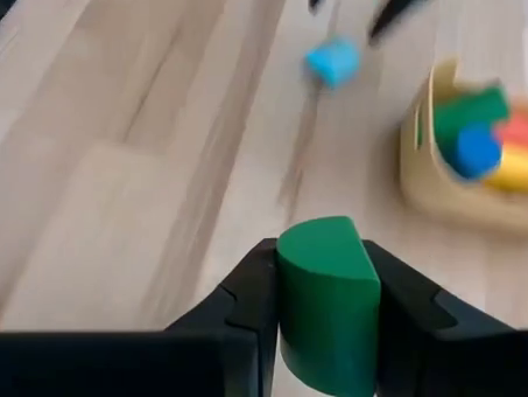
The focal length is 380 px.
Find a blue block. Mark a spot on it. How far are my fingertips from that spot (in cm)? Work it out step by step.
Where the fingertips would meet: at (319, 252), depth ≈ 10.9 cm
Blue block: at (332, 60), depth ≈ 29.6 cm
Forward = object depth - fingertip depth = 29.6 - 10.9 = 18.7 cm
Right of the fingertips ≈ 2.9 cm
Down from the fingertips ≈ -11.9 cm
Total distance = √(forward² + right² + down²) = √(18.7² + 2.9² + (-11.9)²) = 22.4 cm
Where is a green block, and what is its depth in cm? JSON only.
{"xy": [330, 284], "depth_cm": 7.7}
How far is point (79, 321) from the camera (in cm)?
20.1
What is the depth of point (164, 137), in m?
0.253
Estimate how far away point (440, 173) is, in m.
0.219
